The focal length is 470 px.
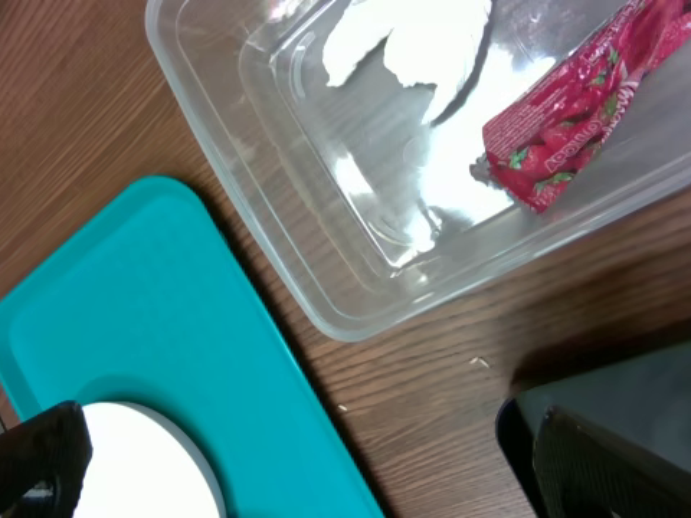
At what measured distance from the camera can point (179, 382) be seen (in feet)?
1.210

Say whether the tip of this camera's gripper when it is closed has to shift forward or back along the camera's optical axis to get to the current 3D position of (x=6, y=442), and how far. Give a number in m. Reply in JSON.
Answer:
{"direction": "back", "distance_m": 0.026}

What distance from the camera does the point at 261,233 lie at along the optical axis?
20.8 centimetres

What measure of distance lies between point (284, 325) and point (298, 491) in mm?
127

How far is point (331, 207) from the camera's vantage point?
0.976ft

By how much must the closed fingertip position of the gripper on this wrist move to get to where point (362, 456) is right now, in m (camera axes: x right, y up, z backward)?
(0.019, -0.104, -0.234)

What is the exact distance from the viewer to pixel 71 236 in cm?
38.6

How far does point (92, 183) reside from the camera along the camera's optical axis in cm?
36.8

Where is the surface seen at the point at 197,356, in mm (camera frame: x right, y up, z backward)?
(-116, -76, -358)

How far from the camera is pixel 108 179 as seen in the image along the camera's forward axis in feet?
1.188

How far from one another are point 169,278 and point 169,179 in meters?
0.079

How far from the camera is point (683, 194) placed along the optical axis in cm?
24.5

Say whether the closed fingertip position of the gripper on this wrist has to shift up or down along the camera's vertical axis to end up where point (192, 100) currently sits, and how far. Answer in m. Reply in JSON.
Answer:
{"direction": "up", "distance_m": 0.109}

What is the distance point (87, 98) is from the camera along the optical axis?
356 mm

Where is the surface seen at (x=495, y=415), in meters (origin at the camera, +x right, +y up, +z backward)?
(0.092, -0.096, -0.294)

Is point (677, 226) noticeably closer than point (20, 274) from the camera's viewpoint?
Yes

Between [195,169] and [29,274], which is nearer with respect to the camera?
[195,169]

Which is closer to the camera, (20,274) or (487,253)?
(487,253)

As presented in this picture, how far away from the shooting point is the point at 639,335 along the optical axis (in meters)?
0.261

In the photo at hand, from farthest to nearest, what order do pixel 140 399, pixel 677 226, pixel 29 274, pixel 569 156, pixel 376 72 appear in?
pixel 29 274 → pixel 140 399 → pixel 376 72 → pixel 677 226 → pixel 569 156

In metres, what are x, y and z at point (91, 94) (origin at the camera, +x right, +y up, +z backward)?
(-0.202, 0.131, -0.354)

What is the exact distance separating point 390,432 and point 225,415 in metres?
0.130

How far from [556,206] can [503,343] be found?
0.277 feet

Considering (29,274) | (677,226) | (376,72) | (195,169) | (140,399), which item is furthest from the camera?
(29,274)

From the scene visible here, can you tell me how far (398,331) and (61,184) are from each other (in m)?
0.307

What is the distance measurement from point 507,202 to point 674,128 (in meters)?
0.083

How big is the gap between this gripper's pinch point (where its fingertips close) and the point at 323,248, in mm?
200
